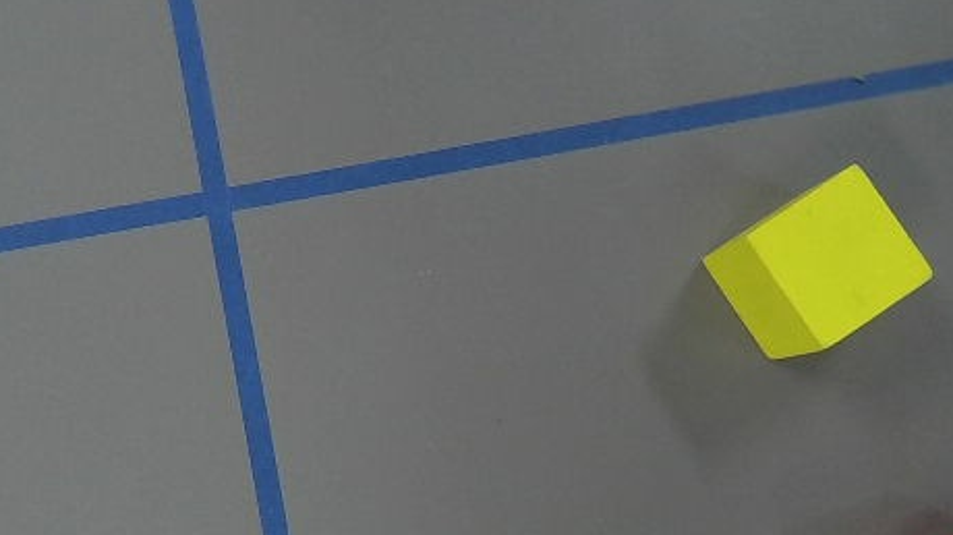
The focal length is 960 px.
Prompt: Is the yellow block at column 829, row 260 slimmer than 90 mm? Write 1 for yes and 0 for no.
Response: 1

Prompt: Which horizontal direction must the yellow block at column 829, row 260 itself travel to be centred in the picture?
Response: left

